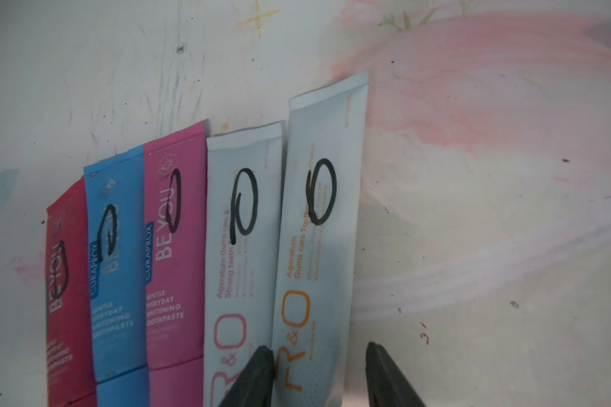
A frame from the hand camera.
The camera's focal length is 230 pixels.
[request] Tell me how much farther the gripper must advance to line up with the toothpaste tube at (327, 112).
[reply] It's 0.074 metres.
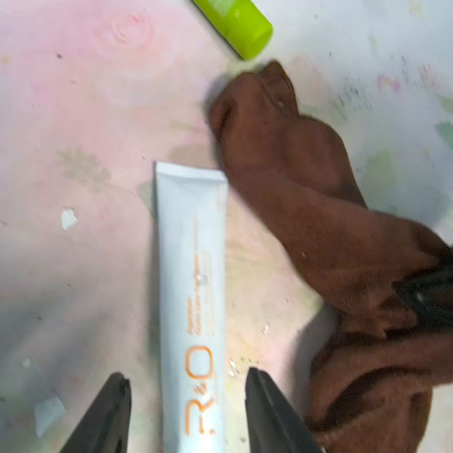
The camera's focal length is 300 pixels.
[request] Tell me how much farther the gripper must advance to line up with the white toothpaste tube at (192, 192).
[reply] It's 0.110 metres.
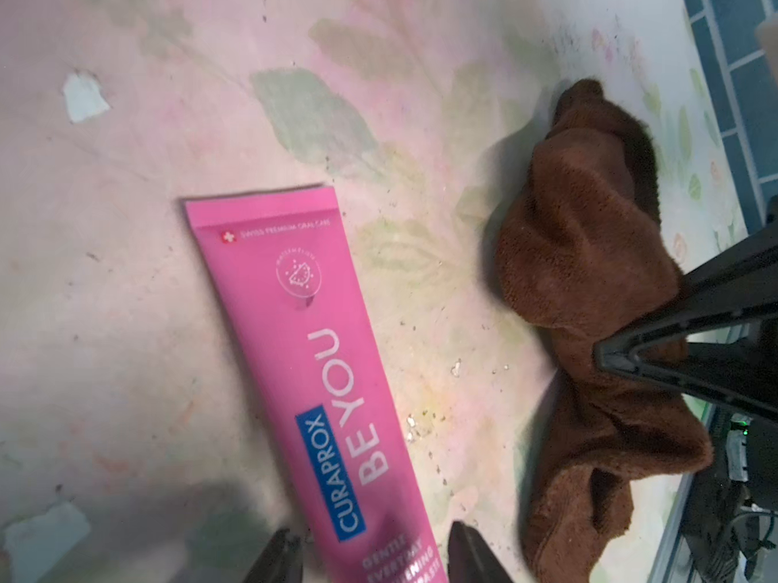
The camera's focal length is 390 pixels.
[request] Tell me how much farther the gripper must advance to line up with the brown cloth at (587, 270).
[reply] It's 0.076 metres.
